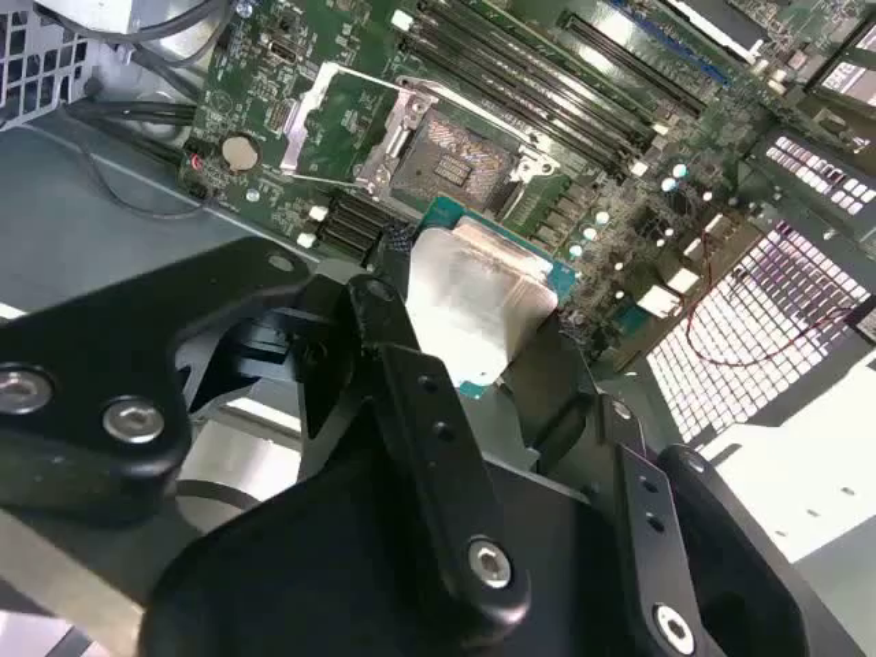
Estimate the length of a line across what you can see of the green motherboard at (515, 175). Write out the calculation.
Actual size ≈ 33.7 cm
Endpoints: (181, 175), (750, 175)
Apparent size = 750 - 181 = 569 px
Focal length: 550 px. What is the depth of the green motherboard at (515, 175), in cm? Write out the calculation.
Depth = focal length × actual size / apparent size = 550 × 33.7 / 569 = 32.6 cm
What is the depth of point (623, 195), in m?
0.325
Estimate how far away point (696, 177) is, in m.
0.317
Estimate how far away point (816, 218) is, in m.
0.269
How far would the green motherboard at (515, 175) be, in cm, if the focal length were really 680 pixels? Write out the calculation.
Depth = focal length × actual size / apparent size = 680 × 33.7 / 569 = 40.3 cm
